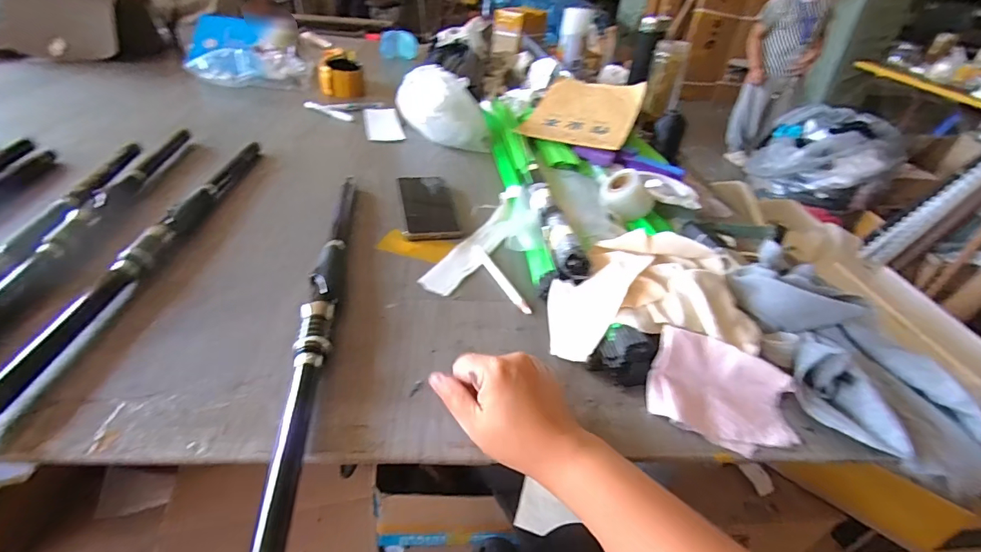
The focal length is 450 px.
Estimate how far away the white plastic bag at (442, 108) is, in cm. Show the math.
Edges: (396, 90), (488, 134)
Actual size parallel to the image plane ~ 18.5 cm
Size in pixels = sqrt((488 - 396)**2 + (134 - 90)**2) = 102 px
Distance = focal length * actual size / size in pixels = 450 * 18.5 / 102 = 81.6 cm
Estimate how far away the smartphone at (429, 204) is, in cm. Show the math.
Edges: (396, 180), (462, 235)
Actual size parallel to the image plane ~ 12.0 cm
Size in pixels = sqrt((462 - 396)**2 + (235 - 180)**2) = 86 px
Distance = focal length * actual size / size in pixels = 450 * 12.0 / 86 = 62.8 cm
